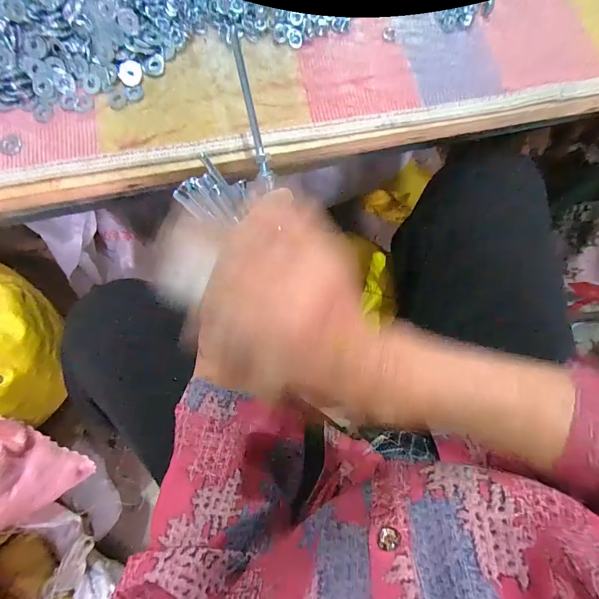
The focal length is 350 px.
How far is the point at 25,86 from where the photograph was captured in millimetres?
330

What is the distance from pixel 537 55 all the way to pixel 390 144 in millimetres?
176

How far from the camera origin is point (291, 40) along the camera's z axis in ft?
1.15

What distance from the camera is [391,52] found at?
1.153 feet

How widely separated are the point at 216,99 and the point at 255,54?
64 millimetres

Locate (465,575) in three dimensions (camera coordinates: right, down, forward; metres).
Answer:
(0.082, 0.136, 0.171)

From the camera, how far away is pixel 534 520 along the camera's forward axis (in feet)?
0.65

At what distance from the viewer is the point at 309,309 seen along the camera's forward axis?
6.82 inches

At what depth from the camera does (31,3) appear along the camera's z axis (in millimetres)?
324

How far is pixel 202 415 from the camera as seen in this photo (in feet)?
0.88

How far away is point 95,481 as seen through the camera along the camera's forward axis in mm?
658

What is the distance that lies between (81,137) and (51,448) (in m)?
0.35

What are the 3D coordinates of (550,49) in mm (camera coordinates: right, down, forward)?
(253, -252, 349)

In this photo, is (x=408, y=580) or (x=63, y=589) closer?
(x=408, y=580)

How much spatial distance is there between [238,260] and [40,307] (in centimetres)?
37.7

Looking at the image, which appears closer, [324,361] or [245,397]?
[324,361]

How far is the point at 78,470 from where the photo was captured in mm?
430

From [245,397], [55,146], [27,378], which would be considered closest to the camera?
[245,397]

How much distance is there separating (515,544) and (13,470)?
0.45 meters

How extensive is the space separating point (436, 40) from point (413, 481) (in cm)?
41.2

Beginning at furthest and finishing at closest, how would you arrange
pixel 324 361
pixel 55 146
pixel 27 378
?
pixel 27 378 → pixel 55 146 → pixel 324 361

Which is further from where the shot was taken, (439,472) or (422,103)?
(422,103)

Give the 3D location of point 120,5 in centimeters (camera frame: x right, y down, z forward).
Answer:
(-17.5, -28.7, 33.7)
